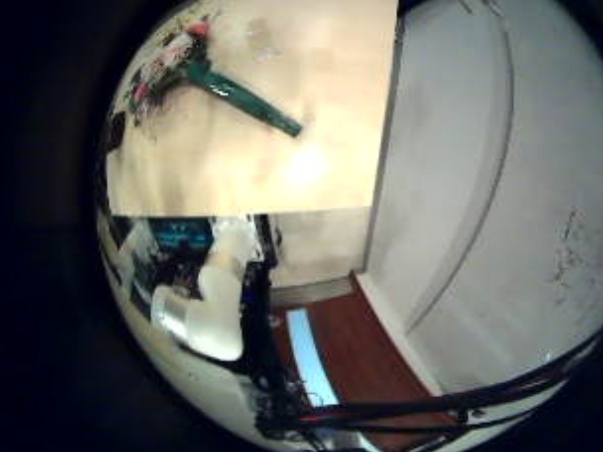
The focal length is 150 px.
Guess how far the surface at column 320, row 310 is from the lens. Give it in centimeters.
141.0 centimeters
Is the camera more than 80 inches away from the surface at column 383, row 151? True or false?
false
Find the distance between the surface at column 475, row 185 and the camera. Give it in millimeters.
285 millimeters
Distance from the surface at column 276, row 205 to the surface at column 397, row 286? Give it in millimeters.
1100 millimeters
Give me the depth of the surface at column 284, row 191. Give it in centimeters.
34.7 centimeters
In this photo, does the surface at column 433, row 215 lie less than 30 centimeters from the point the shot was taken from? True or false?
false
